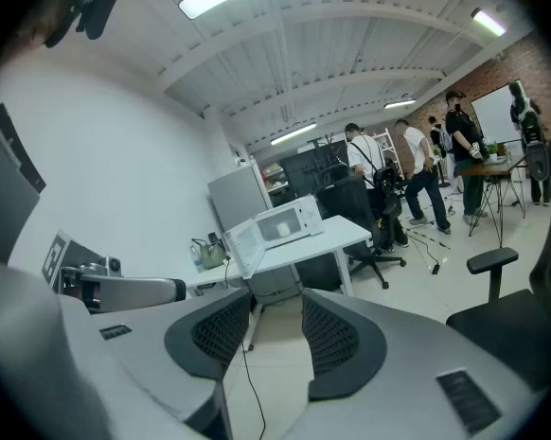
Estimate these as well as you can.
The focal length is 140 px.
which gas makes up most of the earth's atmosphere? nitrogen
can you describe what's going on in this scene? it's a wide fisheye view of a bright indoor workspace, with a gripper's grey and black jaws in the foreground. an open microwave sits on a white table in the middle, and several people are standing around on the right near a wooden table. there are office chairs, a brick wall and a white ceiling with strip lights.
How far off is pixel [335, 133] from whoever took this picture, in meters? 3.920 m
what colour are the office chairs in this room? black
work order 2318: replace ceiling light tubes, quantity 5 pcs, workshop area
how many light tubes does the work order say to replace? the work order says to replace 5 pcs.
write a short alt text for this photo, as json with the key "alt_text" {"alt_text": "fisheye view past a gripper's jaws of a bright workspace, with several people standing near tables and chairs"}
